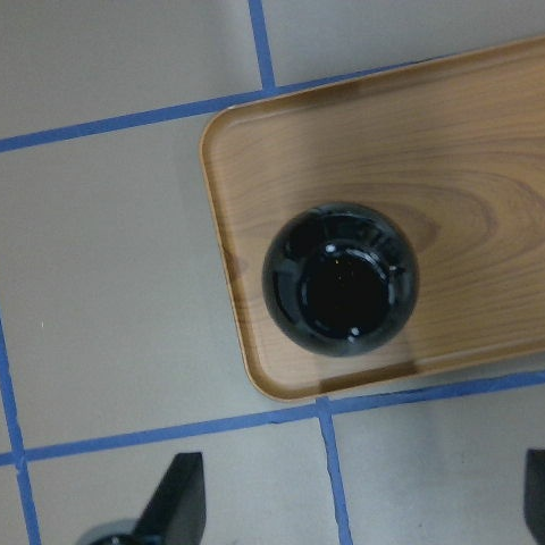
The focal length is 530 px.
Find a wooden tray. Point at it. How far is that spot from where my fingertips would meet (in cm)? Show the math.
Where the fingertips would meet: at (360, 462), depth ≈ 16.0 cm
Wooden tray: at (496, 152), depth ≈ 39.0 cm
Ahead = object depth - fingertip depth = 39.0 - 16.0 = 23.0 cm
Right of the fingertips ≈ 11.8 cm
Down from the fingertips ≈ -14.7 cm
Straight-line distance = √(ahead² + right² + down²) = √(23.0² + 11.8² + (-14.7)²) = 29.7 cm
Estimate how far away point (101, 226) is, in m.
0.403
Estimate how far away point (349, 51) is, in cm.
39.6
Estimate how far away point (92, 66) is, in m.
0.403
